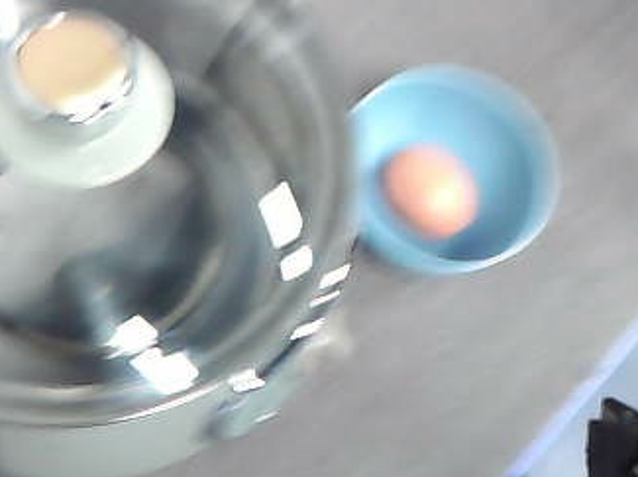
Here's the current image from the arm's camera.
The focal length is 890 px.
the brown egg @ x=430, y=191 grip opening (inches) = 2.3
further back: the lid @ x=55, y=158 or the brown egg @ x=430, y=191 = brown egg
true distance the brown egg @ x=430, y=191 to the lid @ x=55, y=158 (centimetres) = 24.3
